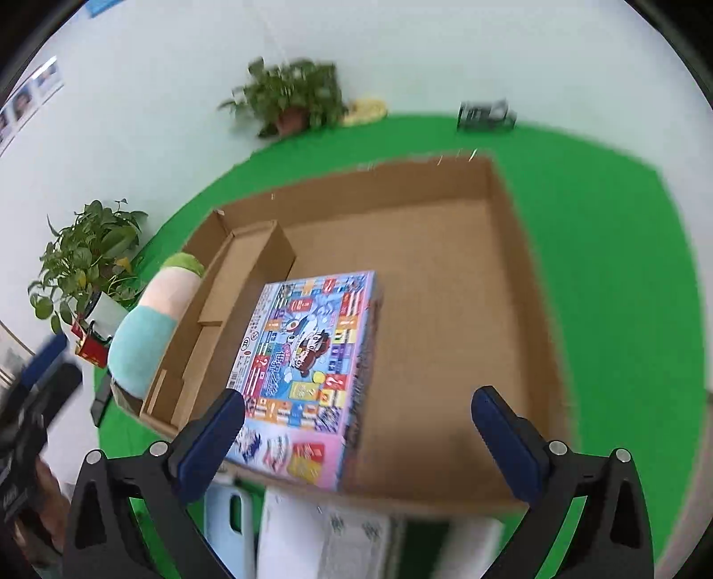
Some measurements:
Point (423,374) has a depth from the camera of 0.198 meters.
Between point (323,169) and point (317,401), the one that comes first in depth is point (317,401).
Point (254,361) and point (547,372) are 0.214 meters apart.
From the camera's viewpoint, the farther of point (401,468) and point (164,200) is point (164,200).
